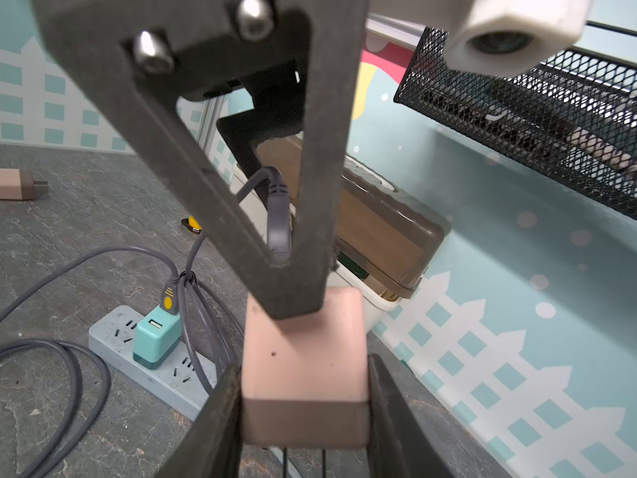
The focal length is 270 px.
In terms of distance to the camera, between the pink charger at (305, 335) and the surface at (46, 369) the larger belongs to the surface at (46, 369).
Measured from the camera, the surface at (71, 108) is 50.8 centimetres away.
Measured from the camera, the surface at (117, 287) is 32.2 centimetres away.
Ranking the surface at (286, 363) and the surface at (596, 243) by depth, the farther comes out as the surface at (596, 243).
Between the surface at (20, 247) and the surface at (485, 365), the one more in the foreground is the surface at (20, 247).
